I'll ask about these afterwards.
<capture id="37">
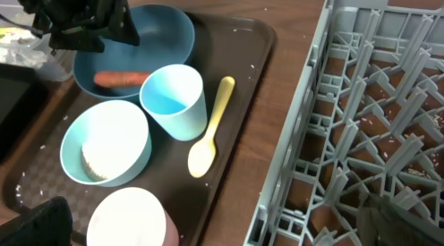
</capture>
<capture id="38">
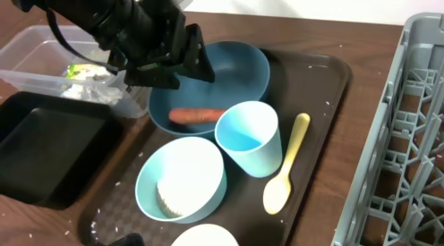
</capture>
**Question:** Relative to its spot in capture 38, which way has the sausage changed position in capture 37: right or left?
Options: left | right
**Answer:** left

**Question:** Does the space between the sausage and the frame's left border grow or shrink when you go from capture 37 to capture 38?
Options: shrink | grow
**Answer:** grow

